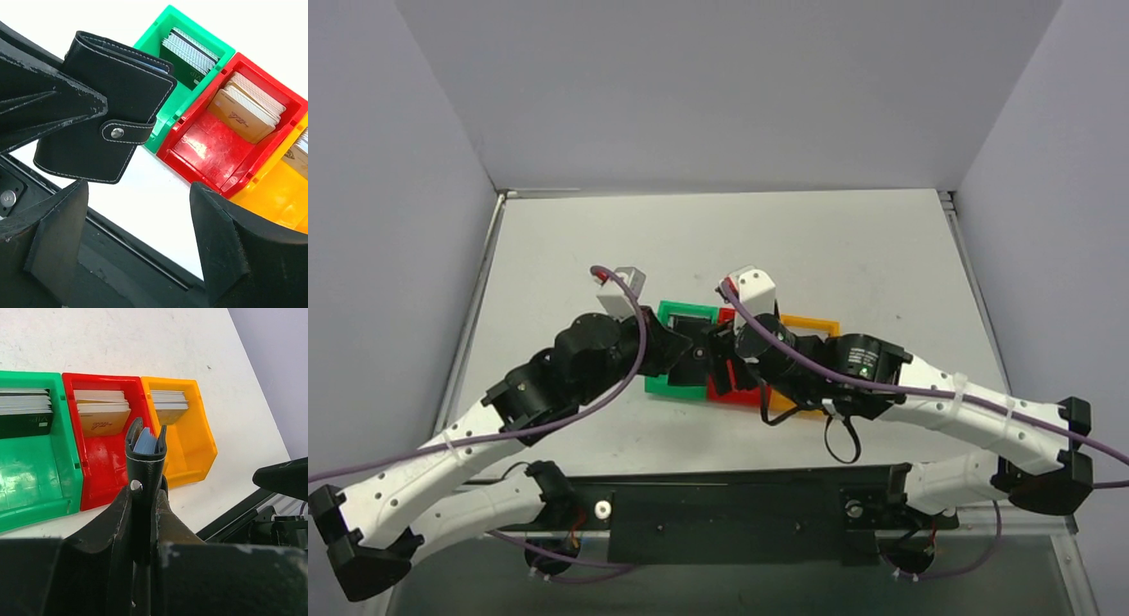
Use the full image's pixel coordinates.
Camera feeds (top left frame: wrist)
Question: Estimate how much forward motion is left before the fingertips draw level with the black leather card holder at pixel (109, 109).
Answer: 5.4 centimetres or so.

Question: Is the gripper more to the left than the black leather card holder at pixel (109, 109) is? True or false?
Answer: false

